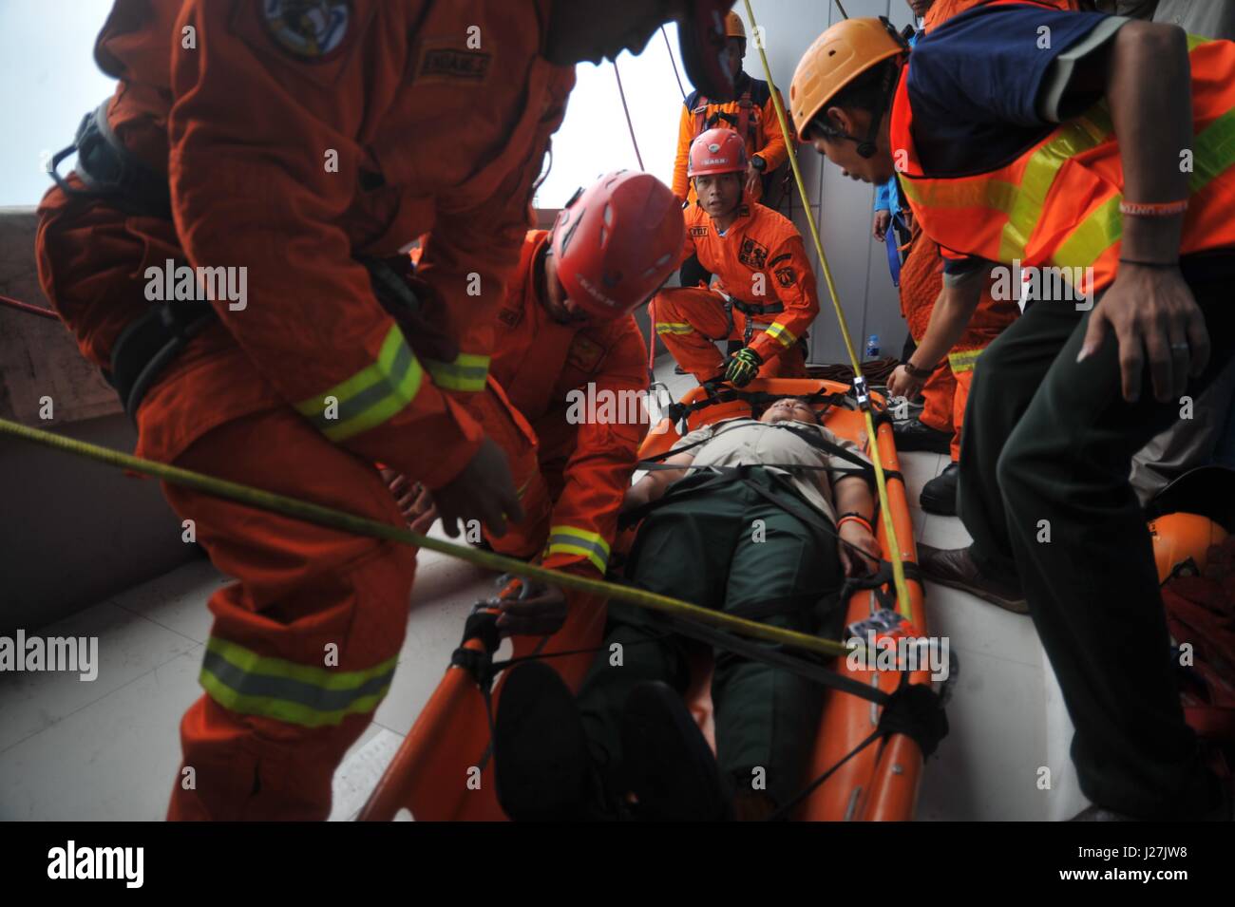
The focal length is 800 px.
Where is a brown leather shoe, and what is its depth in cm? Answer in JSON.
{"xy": [968, 577], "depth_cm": 165.7}
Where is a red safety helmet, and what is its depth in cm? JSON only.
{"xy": [617, 243], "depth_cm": 139.5}
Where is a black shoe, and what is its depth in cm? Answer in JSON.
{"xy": [540, 748], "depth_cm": 92.2}
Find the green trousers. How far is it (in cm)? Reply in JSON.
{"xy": [728, 580], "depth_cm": 140.2}
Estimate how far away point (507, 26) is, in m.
0.836
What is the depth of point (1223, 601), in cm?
128.1
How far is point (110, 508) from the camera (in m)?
1.728
